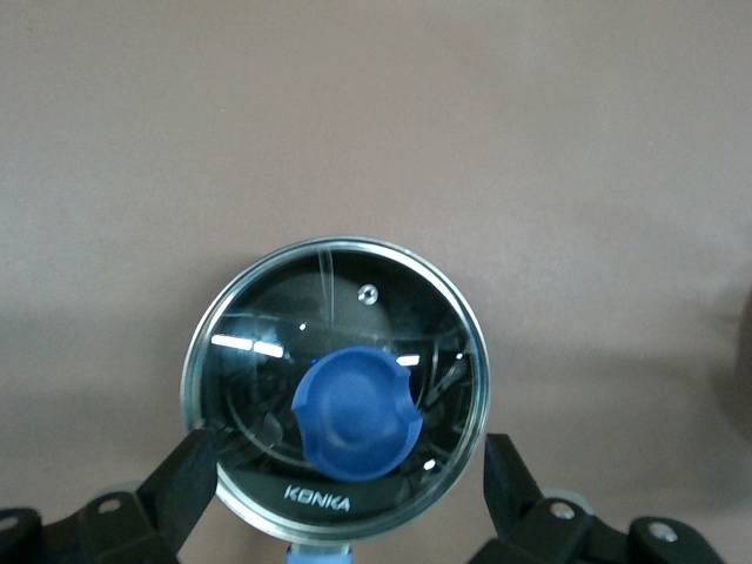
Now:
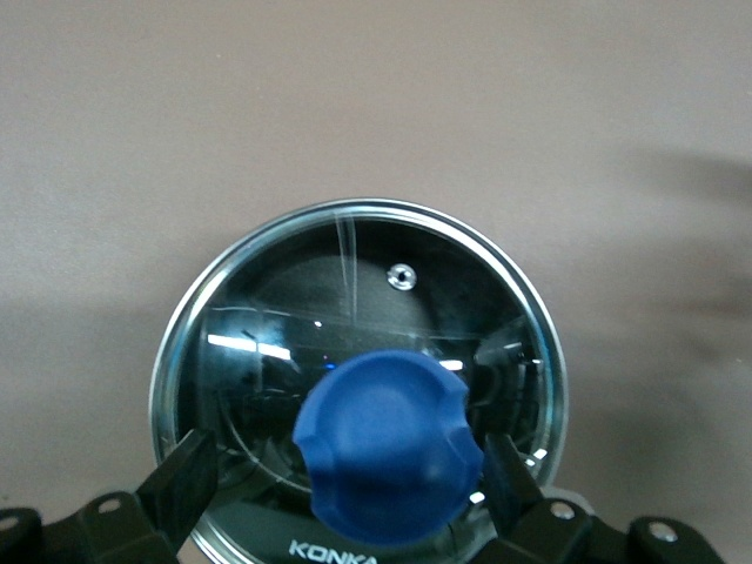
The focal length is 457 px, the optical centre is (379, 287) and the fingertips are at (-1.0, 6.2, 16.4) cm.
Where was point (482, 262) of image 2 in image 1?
[429, 284]
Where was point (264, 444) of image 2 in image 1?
[263, 419]
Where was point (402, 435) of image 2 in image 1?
[366, 406]
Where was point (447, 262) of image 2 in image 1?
[402, 282]
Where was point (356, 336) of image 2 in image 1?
[334, 338]
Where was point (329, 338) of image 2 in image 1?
[312, 340]
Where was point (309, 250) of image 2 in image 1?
[296, 270]
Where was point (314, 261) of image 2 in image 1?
[300, 277]
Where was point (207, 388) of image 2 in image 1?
[223, 376]
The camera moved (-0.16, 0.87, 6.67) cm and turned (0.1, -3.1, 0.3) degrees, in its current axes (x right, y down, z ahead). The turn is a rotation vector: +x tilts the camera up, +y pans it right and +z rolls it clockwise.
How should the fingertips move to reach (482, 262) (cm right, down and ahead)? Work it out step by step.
Match in image 1: (429, 284)
Lens distortion: small
With the camera's turn undone = (429, 284) rotated by (-0.1, 3.1, -0.3) degrees = (454, 284)
Disparity in x = 454 - 482 = -28 px
Pixels from centre = 454 - 379 = 75 px
Depth = (focal length · move right - pixels from centre · move ahead) / disparity = (457 · (-0.16) - 75 · 6.67) / (-28) = (-73.12 - 500.25) / (-28) = -573.37 / (-28) = 20.5 cm
Right of the camera = (x - centre x) · depth / focal length = (482 - 379) · 20.5 / 457 = 4.6 cm
Down from the camera = (y - centre y) · depth / focal length = (262 - 287) · 20.5 / 457 = -1.1 cm
From the fingertips = (right, down, depth) - fingertips = (4.6, -1.1, 20.5) - (-1.0, 6.2, 16.4) = (5.6, -7.3, 4.1) cm
Between the fingers? no
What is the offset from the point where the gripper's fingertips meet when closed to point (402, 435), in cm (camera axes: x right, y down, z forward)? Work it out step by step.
Match in image 1: (366, 406)
Lens distortion: small
With the camera's turn undone = (366, 406) rotated by (-0.1, 3.1, -0.3) degrees = (391, 407)
Disparity in y = 407 - 435 = -28 px
Pixels from centre = 407 - 287 = 120 px
Depth = (focal length · move down - pixels from centre · move ahead) / disparity = (457 · 0.87 - 120 · 6.67) / (-28) = (397.59 - 800.4) / (-28) = -402.81 / (-28) = 14.4 cm
Right of the camera = (x - centre x) · depth / focal length = (402 - 379) · 14.4 / 457 = 0.7 cm
Down from the camera = (y - centre y) · depth / focal length = (435 - 287) · 14.4 / 457 = 4.7 cm
From the fingertips = (right, down, depth) - fingertips = (0.7, 4.7, 14.4) - (-1.0, 6.2, 16.4) = (1.7, -1.5, -2.0) cm
Between the fingers? maybe
